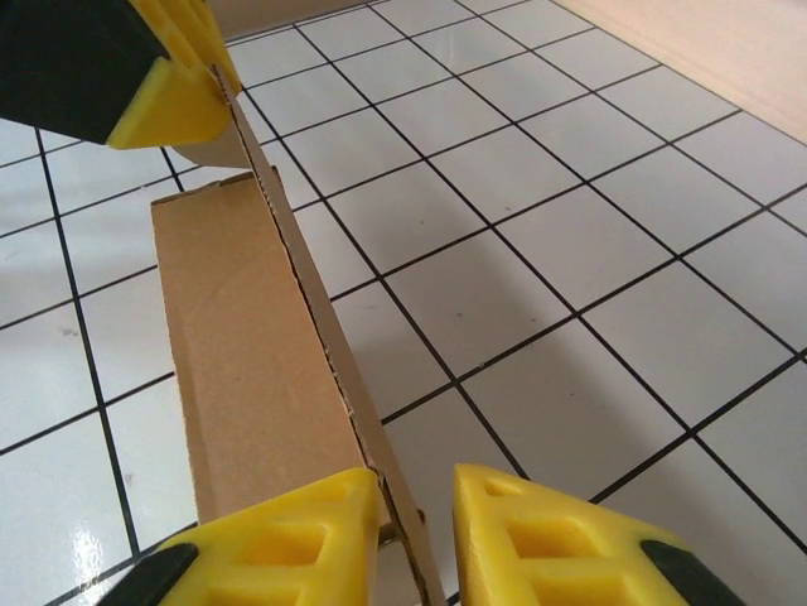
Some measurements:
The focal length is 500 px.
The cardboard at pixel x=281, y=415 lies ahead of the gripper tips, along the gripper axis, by 0.041m.
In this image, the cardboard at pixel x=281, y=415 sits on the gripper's left.
